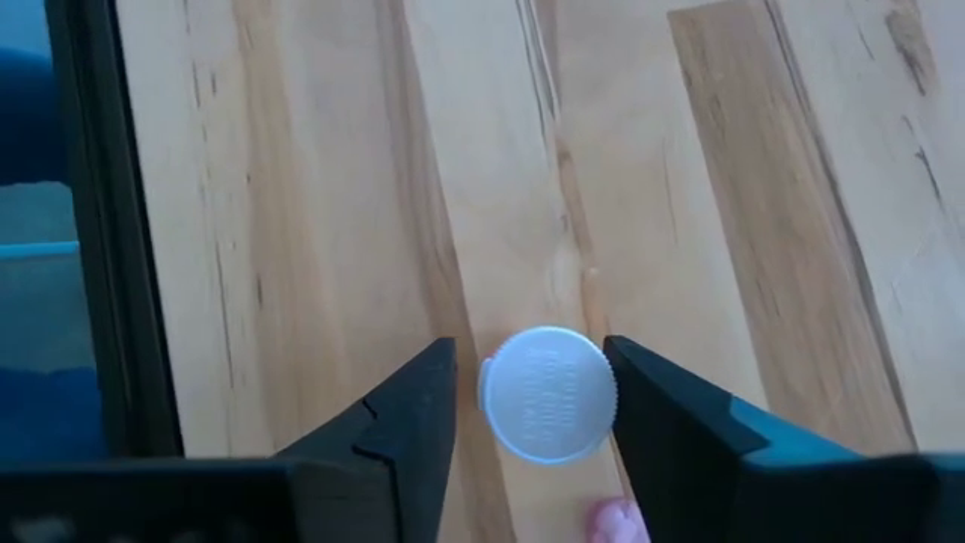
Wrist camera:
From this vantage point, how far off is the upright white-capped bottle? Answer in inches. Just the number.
3.6
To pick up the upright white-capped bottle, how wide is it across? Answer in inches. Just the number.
1.0
